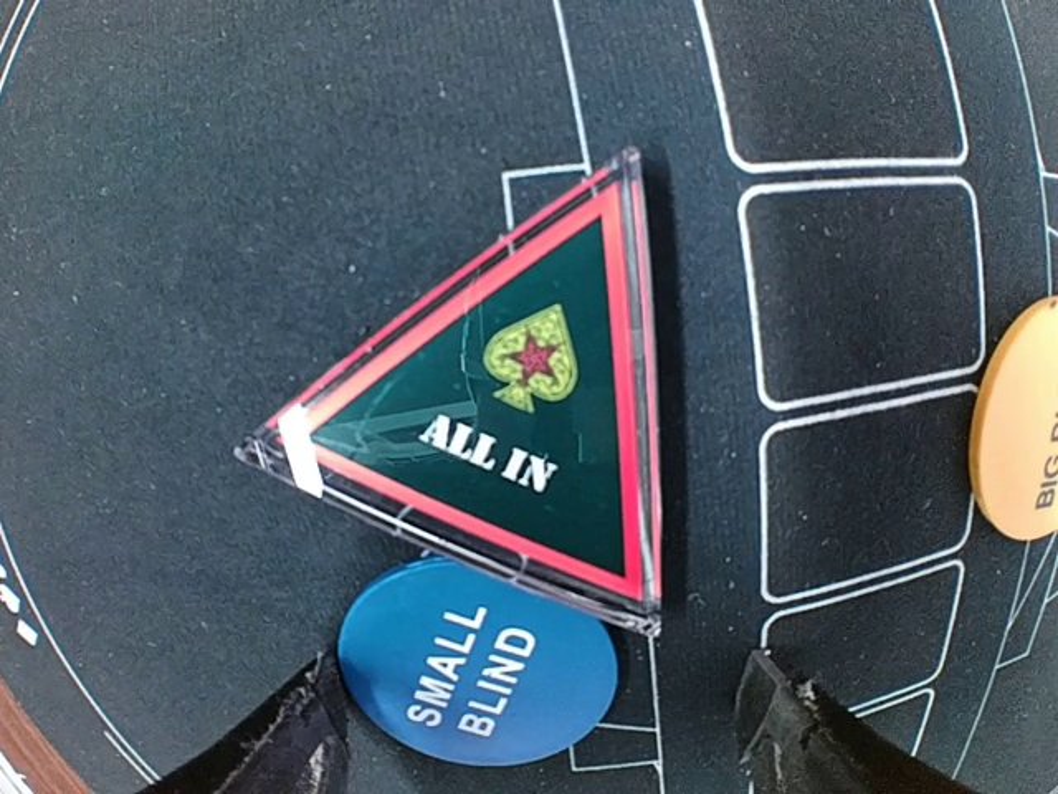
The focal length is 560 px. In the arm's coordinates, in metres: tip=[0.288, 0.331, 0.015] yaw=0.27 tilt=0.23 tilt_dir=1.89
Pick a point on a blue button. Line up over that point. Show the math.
Blue button: pixel (483, 674)
Where the gripper would land: (546, 694)
Gap right in the picture ≈ -0.010 m
Gap up in the picture ≈ 0.010 m
Picture right, in the arm's axes = (cos(yaw), sin(yaw)) = (cos(0.27), sin(0.27)) = (0.964, 0.267)
Picture up, in the arm's axes = (-sin(yaw), cos(yaw)) = (-0.267, 0.964)
Move = gap right * picture right + gap up * picture up = -0.010 * (0.964, 0.267) + 0.010 * (-0.267, 0.964) = (-0.012, 0.007) m
Target = tip + move = (0.288, 0.331) + (-0.012, 0.007) = (0.276, 0.338) m
Length of the move = sqrt((-0.012)^2 + 0.007^2) = 0.014 m
Lined up before the move (within 0.02 m)? 0.014 < 0.02, so yes
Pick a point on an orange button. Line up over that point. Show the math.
Orange button: pixel (1015, 414)
Where the gripper would land: (546, 694)
Gap right in the picture ≈ 0.087 m
Gap up in the picture ≈ 0.051 m
Picture right, in the arm's axes = (cos(yaw), sin(yaw)) = (cos(0.27), sin(0.27)) = (0.964, 0.267)
Picture up, in the arm's axes = (-sin(yaw), cos(yaw)) = (-0.267, 0.964)
Move = gap right * picture right + gap up * picture up = 0.087 * (0.964, 0.267) + 0.051 * (-0.267, 0.964) = (0.070, 0.072) m
Target = tip + move = (0.288, 0.331) + (0.070, 0.072) = (0.358, 0.403) m
Length of the move = sqrt(0.070^2 + 0.072^2) = 0.100 m
Lined up before the move (within 0.02 m)? 0.100 >= 0.02, so no
